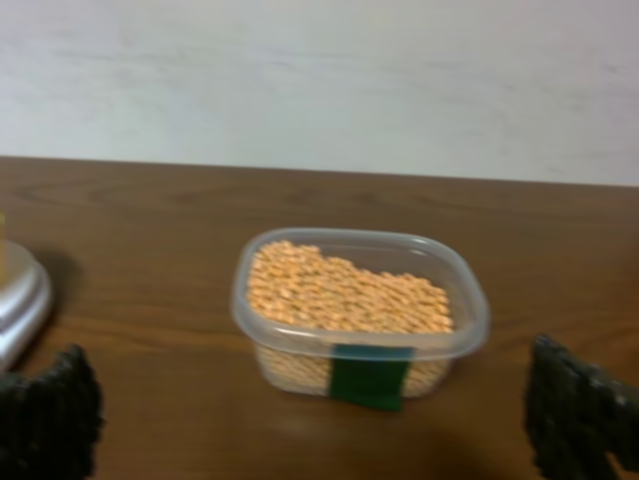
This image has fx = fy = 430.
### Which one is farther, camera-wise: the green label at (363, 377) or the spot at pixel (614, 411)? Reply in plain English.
The green label at (363, 377) lies farther out.

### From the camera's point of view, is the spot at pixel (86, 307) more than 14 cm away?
Yes.

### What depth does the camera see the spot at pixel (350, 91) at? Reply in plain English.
About 57.9 cm.

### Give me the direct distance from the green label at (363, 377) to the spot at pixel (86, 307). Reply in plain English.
Best guess: 23.4 cm.

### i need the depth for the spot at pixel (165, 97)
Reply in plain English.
The camera is 55.7 cm from the spot at pixel (165, 97).

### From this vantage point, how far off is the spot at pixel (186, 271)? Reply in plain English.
The depth is 39.9 cm.

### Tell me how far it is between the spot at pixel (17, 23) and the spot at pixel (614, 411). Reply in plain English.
Roughly 65.4 cm in a straight line.

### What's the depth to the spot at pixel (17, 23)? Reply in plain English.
That's 49.5 cm.

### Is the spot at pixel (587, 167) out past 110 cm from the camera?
No.

